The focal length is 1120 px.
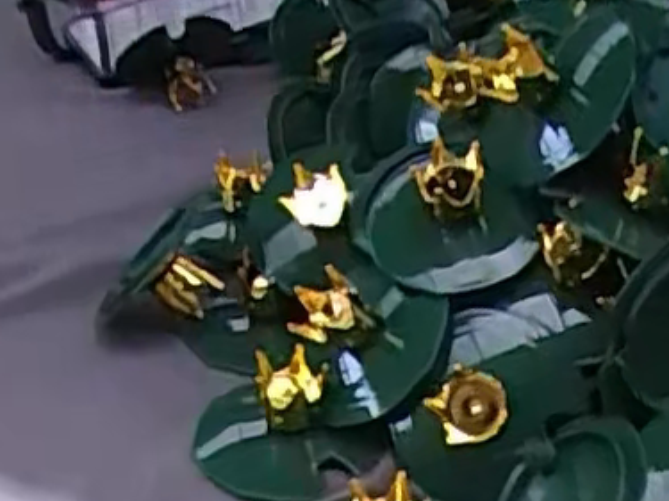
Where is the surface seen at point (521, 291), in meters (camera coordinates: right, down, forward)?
(0.076, 0.017, 0.448)

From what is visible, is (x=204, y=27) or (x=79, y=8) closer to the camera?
(x=204, y=27)

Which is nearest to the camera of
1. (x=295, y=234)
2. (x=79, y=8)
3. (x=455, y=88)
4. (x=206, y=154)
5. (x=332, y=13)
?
(x=455, y=88)

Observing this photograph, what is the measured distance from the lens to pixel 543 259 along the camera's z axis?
434mm

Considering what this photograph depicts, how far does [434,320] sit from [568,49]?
0.130 meters

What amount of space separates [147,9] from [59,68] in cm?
14.5

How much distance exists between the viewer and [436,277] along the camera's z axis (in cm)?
48.2

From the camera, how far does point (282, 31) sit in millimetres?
751

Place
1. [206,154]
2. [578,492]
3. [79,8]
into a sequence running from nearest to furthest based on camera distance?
[578,492] → [206,154] → [79,8]

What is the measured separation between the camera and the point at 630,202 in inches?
17.01

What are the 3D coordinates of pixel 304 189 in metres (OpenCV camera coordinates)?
(-0.013, -0.027, 0.506)

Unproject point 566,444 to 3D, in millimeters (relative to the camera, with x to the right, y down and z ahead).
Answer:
(84, 71, 401)

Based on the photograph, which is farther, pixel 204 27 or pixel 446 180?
pixel 204 27

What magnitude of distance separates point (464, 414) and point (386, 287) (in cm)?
9.4

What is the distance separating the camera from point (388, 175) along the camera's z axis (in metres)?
0.508

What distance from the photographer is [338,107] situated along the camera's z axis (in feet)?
1.949

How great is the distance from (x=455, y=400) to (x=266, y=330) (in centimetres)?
12.2

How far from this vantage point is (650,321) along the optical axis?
45.4cm

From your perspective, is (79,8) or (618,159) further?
(79,8)

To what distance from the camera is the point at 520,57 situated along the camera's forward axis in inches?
17.56

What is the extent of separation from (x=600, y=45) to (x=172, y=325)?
0.237 m

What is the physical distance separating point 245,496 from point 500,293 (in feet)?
0.424

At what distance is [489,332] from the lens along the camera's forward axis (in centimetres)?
46.8
